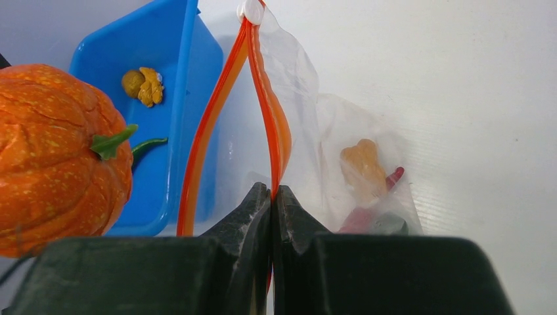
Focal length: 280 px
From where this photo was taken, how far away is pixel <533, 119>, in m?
Roughly 0.300 m
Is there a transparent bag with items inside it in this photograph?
Yes, there is a transparent bag with items inside it.
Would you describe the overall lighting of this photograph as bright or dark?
The overall lighting is bright.
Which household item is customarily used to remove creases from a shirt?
A clothes iron
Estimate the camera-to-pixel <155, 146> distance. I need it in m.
Roughly 0.547 m
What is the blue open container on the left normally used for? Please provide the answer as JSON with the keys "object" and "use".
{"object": "blue open container", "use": "holding and storing items"}
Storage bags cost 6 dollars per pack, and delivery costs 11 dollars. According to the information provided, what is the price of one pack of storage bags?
One pack of storage bags costs 6 dollars.
